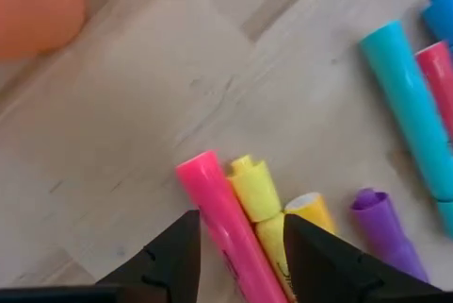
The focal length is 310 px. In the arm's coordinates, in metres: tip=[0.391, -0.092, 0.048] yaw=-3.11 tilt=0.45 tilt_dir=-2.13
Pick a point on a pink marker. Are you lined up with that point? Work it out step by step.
Pink marker: at (234, 240)
Spot straight below the gripper: (230, 219)
Gap right in the picture ≈ 0.002 m
Gap up in the picture ≈ -0.008 m
Picture right, in the arm's axes = (cos(yaw), sin(yaw)) = (cos(-3.11), sin(-3.11)) = (-1.000, -0.032)
Picture up, in the arm's axes = (-sin(yaw), cos(yaw)) = (0.032, -1.000)
Move = gap right × picture right + gap up × picture up = 0.002 × (-1.000, -0.032) + (-0.008) × (0.032, -1.000) = (-0.002, 0.008) m
Target = tip + move = (0.391, -0.092) + (-0.002, 0.008) = (0.389, -0.084) m
Length of the move = √((-0.002)² + 0.008²) = 0.008 m
Lined up (within 0.02 m)? 0.008 < 0.02, so yes
